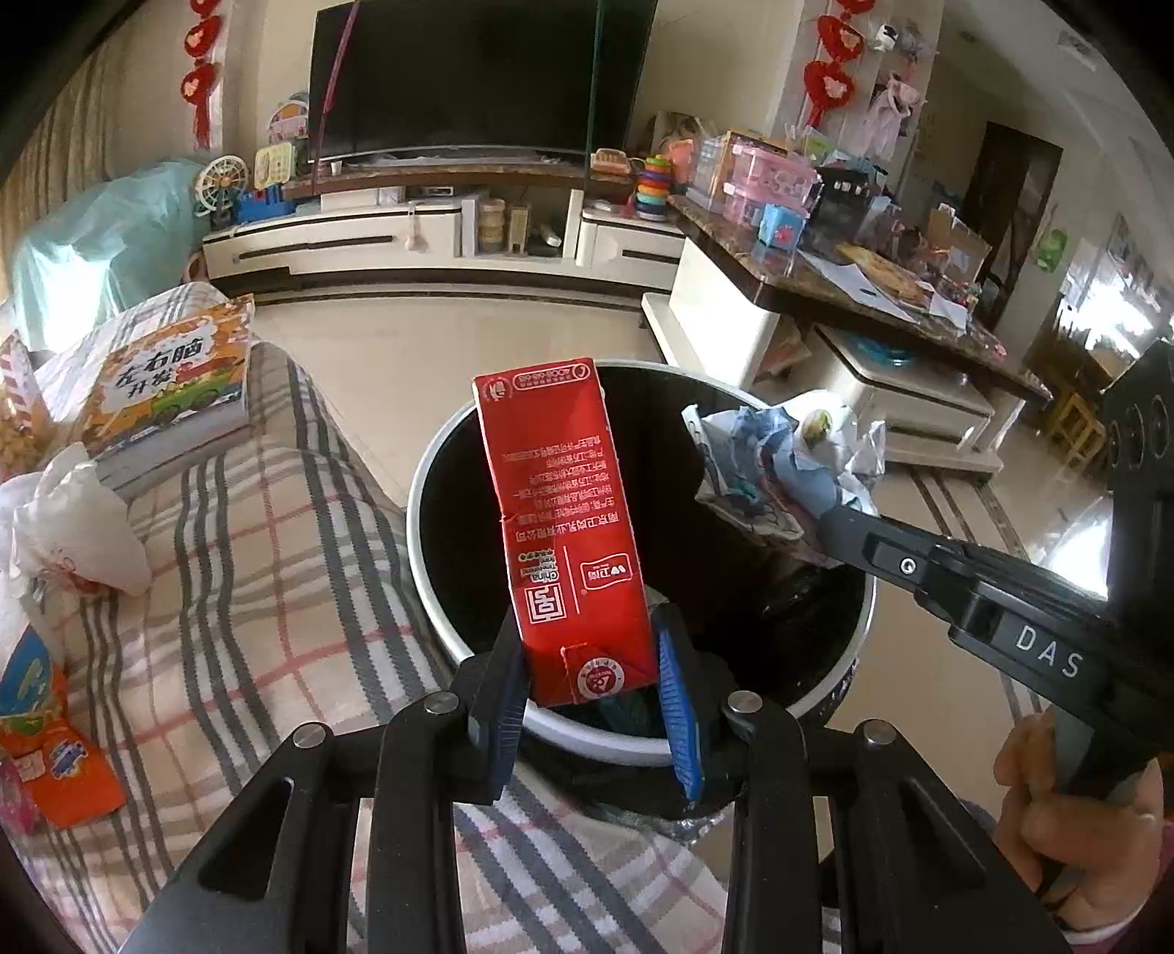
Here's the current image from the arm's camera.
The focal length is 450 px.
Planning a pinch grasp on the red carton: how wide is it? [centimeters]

2.9 centimetres, roughly.

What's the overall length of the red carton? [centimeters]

8.1 centimetres.

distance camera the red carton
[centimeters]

About 10.2 centimetres from the camera.

